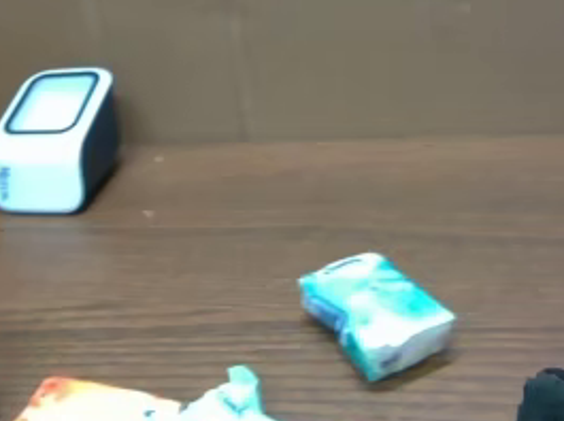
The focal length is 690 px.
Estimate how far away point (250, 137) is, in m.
0.67
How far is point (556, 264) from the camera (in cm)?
41.9
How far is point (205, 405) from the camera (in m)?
0.31
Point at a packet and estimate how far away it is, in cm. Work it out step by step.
Pixel: (390, 322)
Endpoints: (336, 262), (421, 360)
Size in pixels = sqrt((421 - 336)^2 + (360 - 262)^2) = 130 px
True size: about 7.0 cm
Depth = focal length * true size / size in pixels = 690 * 7.0 / 130 = 37.2 cm
